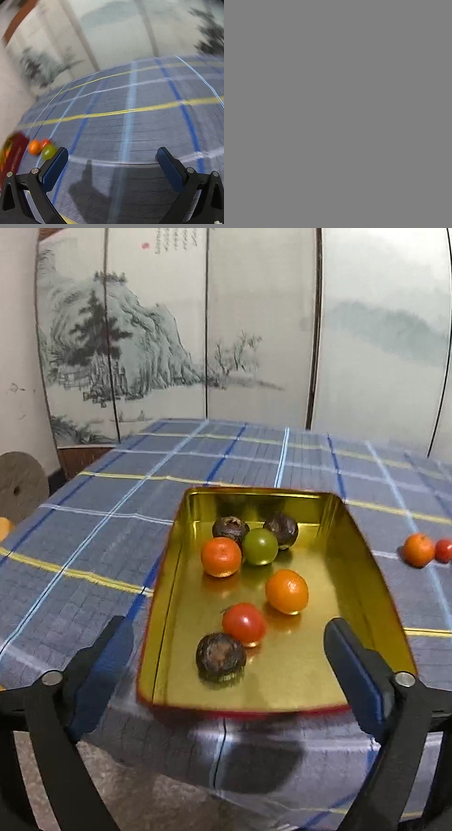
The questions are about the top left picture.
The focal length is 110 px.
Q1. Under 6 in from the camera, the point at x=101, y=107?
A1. no

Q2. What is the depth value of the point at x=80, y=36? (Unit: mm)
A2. about 674 mm

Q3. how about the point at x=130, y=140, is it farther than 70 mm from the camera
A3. yes

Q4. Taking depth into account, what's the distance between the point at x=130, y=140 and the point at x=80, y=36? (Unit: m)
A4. about 0.88 m

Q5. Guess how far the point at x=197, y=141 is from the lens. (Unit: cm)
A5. about 11 cm

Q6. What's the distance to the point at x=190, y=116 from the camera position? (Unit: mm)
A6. about 142 mm

